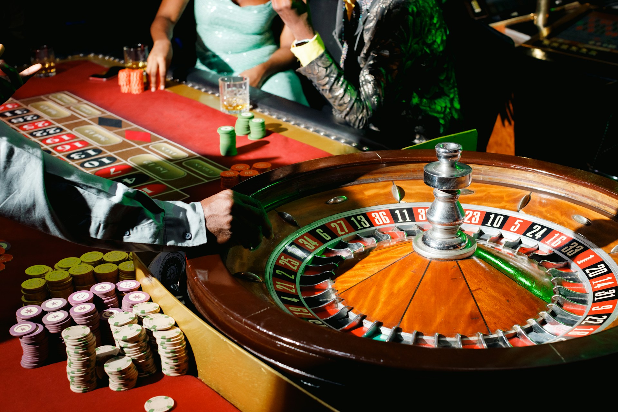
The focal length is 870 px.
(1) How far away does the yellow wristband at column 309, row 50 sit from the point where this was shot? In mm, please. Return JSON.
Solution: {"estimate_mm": 2014}
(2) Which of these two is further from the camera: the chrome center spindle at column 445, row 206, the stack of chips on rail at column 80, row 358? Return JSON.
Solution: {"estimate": "chrome center spindle"}
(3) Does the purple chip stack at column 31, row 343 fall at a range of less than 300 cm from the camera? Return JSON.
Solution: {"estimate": true}
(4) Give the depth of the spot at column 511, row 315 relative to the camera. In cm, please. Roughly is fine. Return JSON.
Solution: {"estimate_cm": 118}
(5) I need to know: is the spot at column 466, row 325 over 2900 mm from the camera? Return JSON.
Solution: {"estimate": false}
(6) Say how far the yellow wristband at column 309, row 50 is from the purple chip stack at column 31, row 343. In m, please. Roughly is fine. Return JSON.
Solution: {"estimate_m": 1.09}
